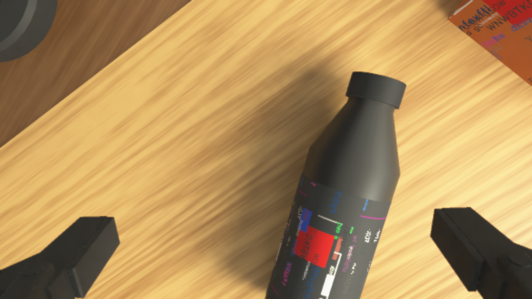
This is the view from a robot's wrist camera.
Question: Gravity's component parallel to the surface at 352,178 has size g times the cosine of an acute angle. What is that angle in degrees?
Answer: About 82 degrees.

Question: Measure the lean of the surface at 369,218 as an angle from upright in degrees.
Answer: About 64 degrees.

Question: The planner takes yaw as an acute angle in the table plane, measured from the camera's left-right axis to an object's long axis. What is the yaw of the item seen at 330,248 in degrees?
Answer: About 74 degrees.

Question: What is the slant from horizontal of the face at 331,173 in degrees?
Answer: About 32 degrees.

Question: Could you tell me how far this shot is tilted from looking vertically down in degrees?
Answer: About 7 degrees.

